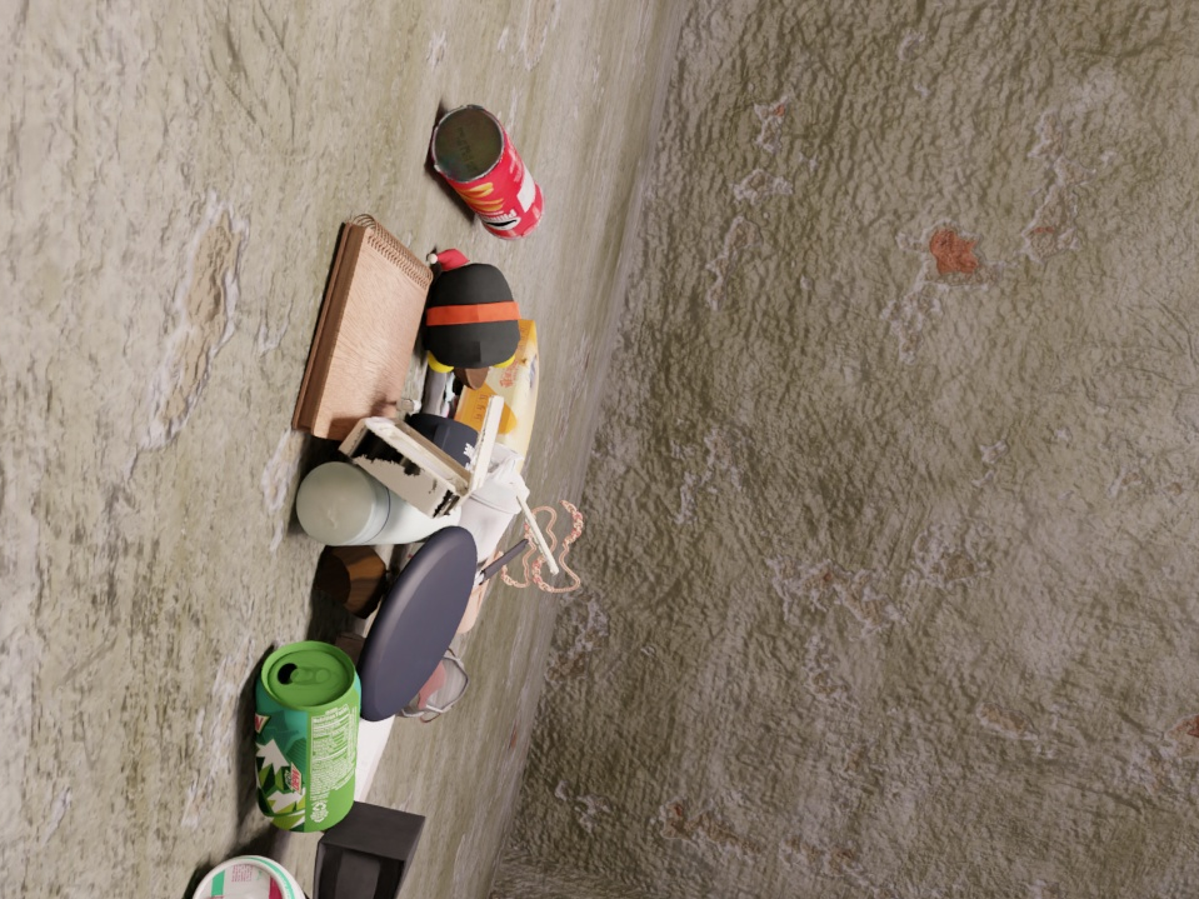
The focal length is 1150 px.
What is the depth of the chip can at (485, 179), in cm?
110.3
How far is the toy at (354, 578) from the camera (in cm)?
102.1
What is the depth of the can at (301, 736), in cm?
92.8
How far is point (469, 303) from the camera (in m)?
1.069
